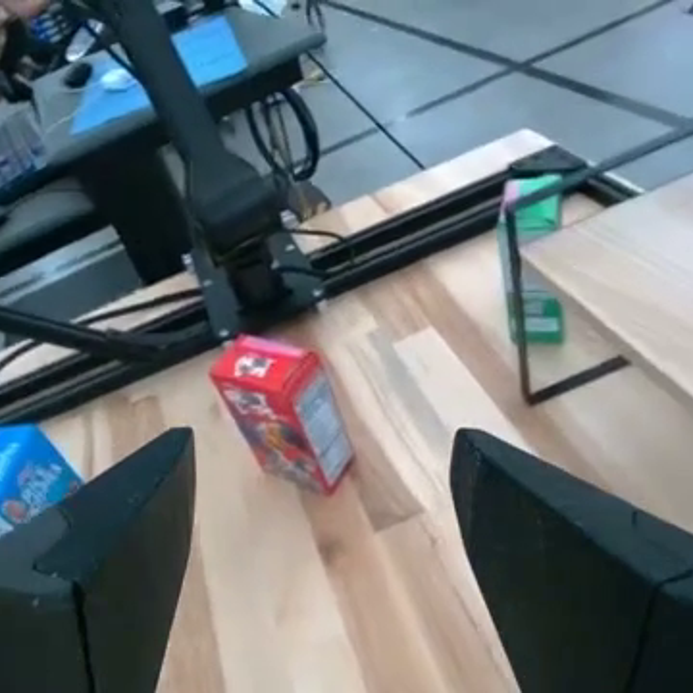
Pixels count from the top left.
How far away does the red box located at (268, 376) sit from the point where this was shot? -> 0.437 meters
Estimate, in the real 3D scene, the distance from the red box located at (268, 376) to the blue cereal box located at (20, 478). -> 0.204 meters
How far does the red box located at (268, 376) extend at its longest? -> 0.141 meters
